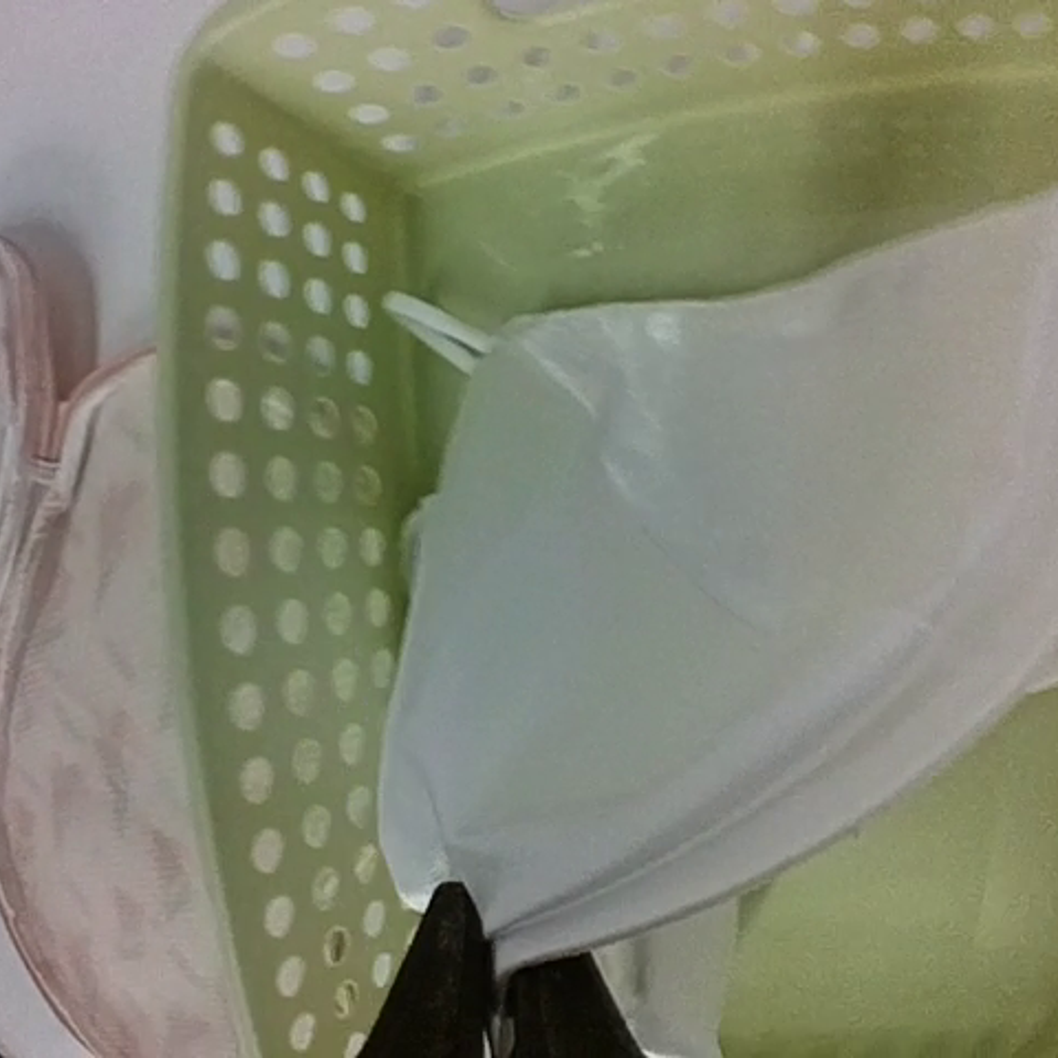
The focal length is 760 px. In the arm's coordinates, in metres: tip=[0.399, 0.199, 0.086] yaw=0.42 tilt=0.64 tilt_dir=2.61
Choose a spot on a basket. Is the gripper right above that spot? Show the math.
Basket: pixel (497, 159)
Where the gripper would land: (643, 757)
Error right in the picture ≈ -0.033 m
Error up in the picture ≈ 0.156 m
Picture right, in the arm's axes = (cos(yaw), sin(yaw)) = (cos(0.42), sin(0.42)) = (0.913, 0.408)
Picture up, in the arm's axes = (-sin(yaw), cos(yaw)) = (-0.408, 0.913)
Move = error right · picture right + error up · picture up = -0.033 · (0.913, 0.408) + 0.156 · (-0.408, 0.913) = (-0.094, 0.129) m
Target = tip + move = (0.399, 0.199) + (-0.094, 0.129) = (0.305, 0.328) m
Length of the move = √((-0.094)² + 0.129²) = 0.160 m
Lined up (within 0.02 m)? 0.160 ≥ 0.02, so no
